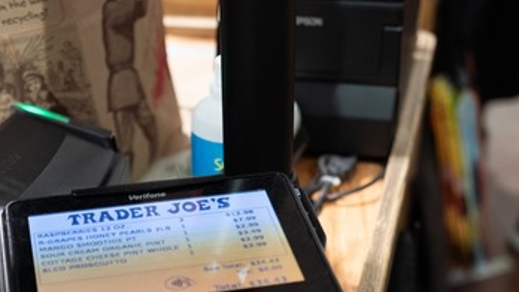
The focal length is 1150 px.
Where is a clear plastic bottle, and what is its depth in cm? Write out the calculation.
Pixel: (209, 130)
Opposite edges: (206, 175), (216, 55)
Size in pixels = √((216 − 206)² + (175 − 55)²) = 120 px
True size ≈ 9.7 cm
Depth = focal length × true size ÷ size in pixels = 1150 × 9.7 ÷ 120 = 93.0 cm
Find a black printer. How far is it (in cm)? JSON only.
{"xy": [354, 45], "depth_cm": 101.3}
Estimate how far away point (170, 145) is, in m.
1.054
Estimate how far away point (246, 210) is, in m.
0.793
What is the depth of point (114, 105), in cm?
98.1
